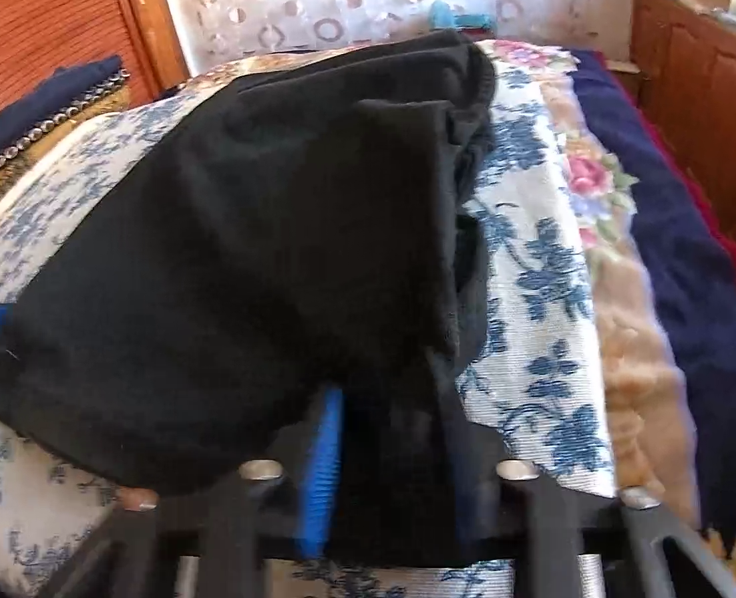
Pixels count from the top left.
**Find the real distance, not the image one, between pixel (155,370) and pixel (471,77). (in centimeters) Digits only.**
21.4

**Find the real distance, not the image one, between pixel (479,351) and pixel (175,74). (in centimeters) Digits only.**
240.1

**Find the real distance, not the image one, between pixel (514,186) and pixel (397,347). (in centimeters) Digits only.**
11.0

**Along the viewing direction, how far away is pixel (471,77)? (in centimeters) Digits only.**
20.7

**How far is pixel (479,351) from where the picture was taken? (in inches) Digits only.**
5.0

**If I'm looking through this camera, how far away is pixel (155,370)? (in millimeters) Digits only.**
132

